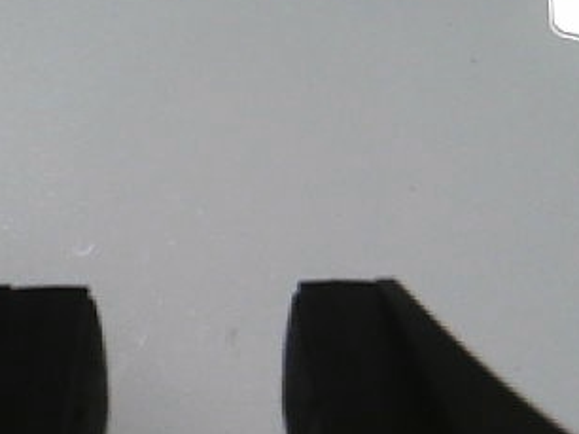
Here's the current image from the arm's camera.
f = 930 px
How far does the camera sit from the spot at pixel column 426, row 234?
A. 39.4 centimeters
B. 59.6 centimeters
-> A
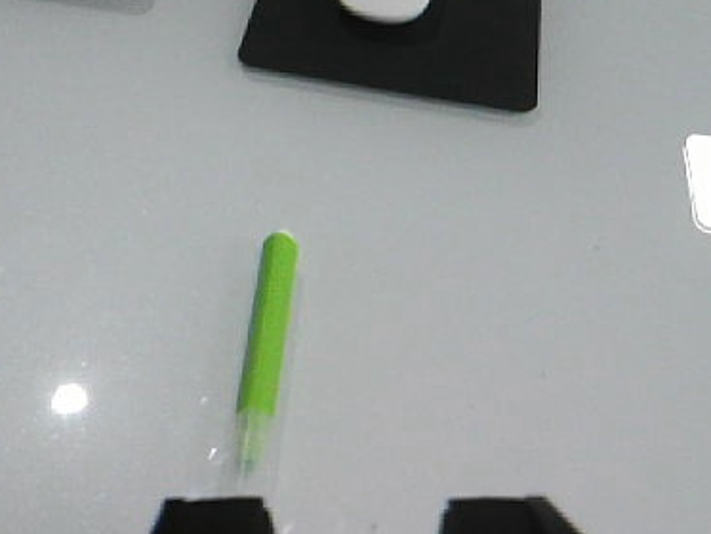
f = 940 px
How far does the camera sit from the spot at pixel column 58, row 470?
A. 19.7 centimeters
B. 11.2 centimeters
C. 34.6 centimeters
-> C
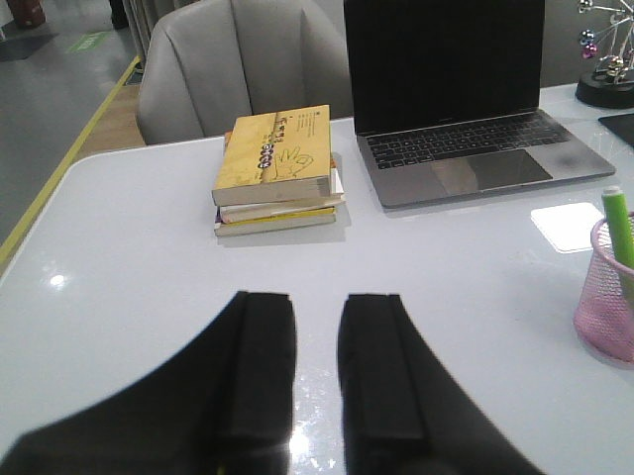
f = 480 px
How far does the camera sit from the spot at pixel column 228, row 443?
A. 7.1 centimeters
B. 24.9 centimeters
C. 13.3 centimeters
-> A
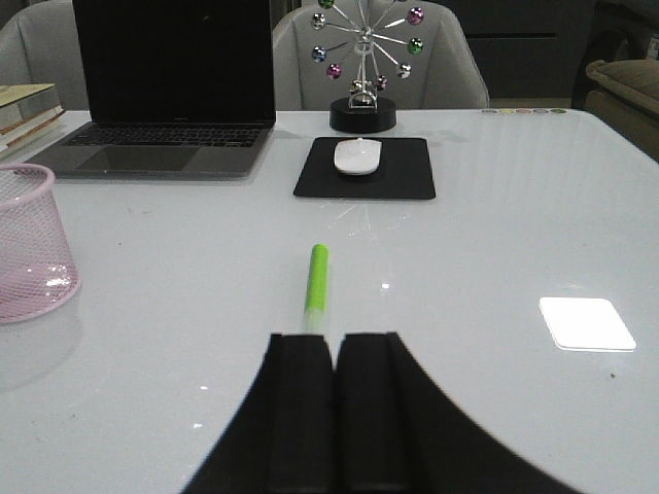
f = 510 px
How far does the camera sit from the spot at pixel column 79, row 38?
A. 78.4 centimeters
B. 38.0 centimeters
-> A
